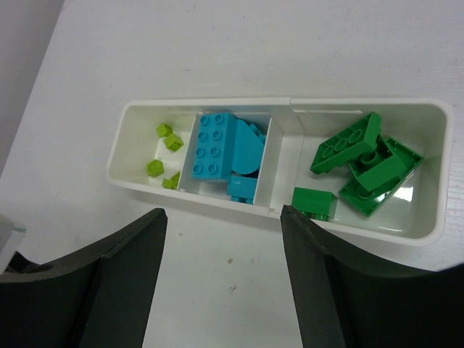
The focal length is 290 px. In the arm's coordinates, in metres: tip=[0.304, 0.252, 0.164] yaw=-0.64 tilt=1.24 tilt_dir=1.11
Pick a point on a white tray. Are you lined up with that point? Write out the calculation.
White tray: at (297, 125)
Spot straight below the gripper: (297, 238)
Gap right in the picture ≈ 0.016 m
Gap up in the picture ≈ 0.101 m
Picture right, in the arm's axes = (cos(yaw), sin(yaw)) = (cos(-0.64), sin(-0.64)) = (0.802, -0.597)
Picture up, in the arm's axes = (-sin(yaw), cos(yaw)) = (0.597, 0.802)
Move = gap right × picture right + gap up × picture up = 0.016 × (0.802, -0.597) + 0.101 × (0.597, 0.802) = (0.073, 0.071) m
Goal = tip + move = (0.304, 0.252) + (0.073, 0.071) = (0.377, 0.323) m
Distance to move = √(0.073² + 0.071²) = 0.102 m
Lined up (within 0.02 m)? 0.102 ≥ 0.02, so no
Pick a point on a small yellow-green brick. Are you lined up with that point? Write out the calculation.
Small yellow-green brick: at (172, 141)
Spot straight below the gripper: (297, 238)
Gap right in the picture ≈ -0.132 m
Gap up in the picture ≈ 0.116 m
Picture right, in the arm's axes = (cos(yaw), sin(yaw)) = (cos(-0.64), sin(-0.64)) = (0.802, -0.597)
Picture up, in the arm's axes = (-sin(yaw), cos(yaw)) = (0.597, 0.802)
Move = gap right × picture right + gap up × picture up = -0.132 × (0.802, -0.597) + 0.116 × (0.597, 0.802) = (-0.037, 0.172) m
Goal = tip + move = (0.304, 0.252) + (-0.037, 0.172) = (0.267, 0.424) m
Distance to move = √((-0.037)² + 0.172²) = 0.176 m
Lined up (within 0.02 m)? 0.176 ≥ 0.02, so no
